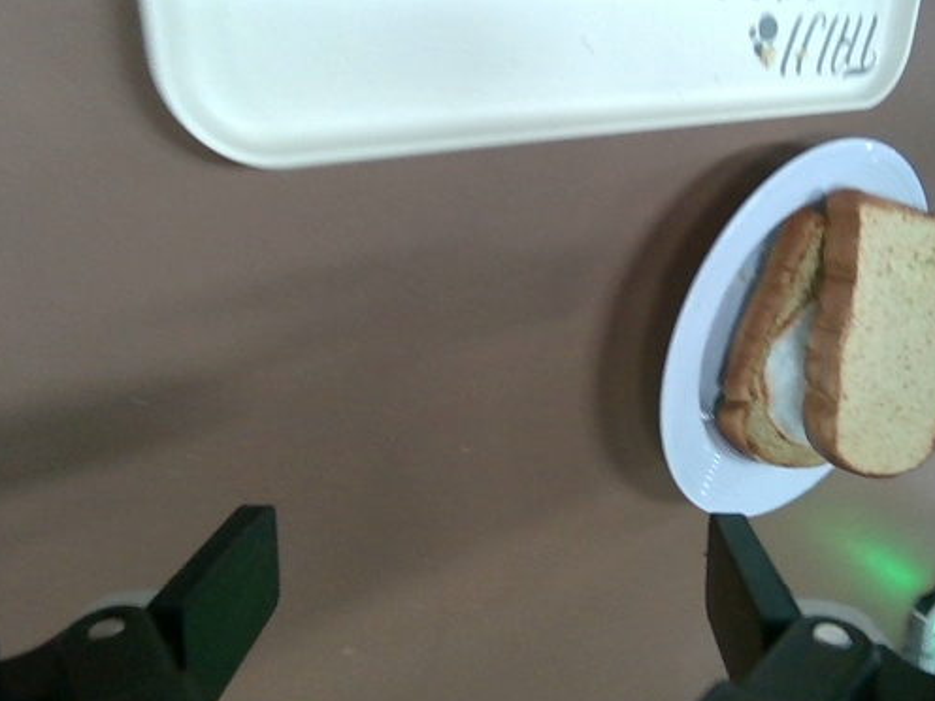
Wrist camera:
To find the plate at (715, 475) in a copy of this photo flipped top-to-bottom, should you look on the left or right?
right
If you cut the picture in two and binned the half with the part of the plate at (715, 475), which half, left or right, did you bin?
right
